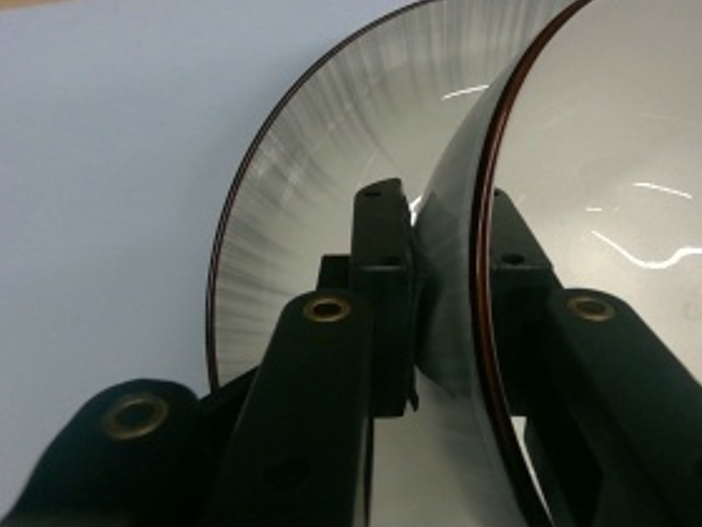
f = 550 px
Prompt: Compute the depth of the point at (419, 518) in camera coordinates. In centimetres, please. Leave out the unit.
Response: 13.1

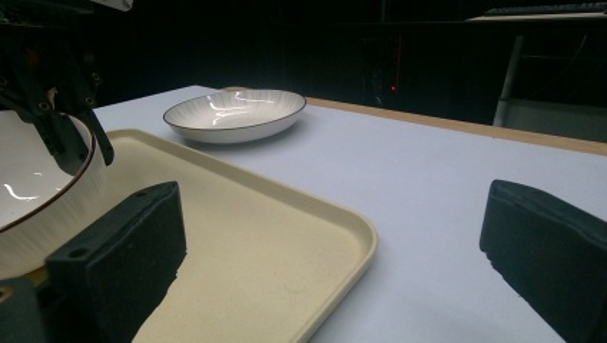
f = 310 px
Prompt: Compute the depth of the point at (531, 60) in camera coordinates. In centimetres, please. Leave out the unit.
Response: 139.8

